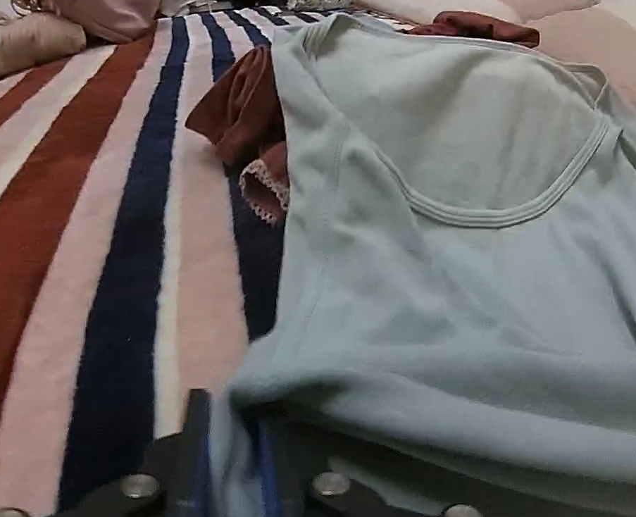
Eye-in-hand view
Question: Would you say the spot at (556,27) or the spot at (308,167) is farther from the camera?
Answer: The spot at (556,27)

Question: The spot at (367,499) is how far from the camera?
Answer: 0.070 m

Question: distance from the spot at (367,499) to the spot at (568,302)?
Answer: 0.177 m

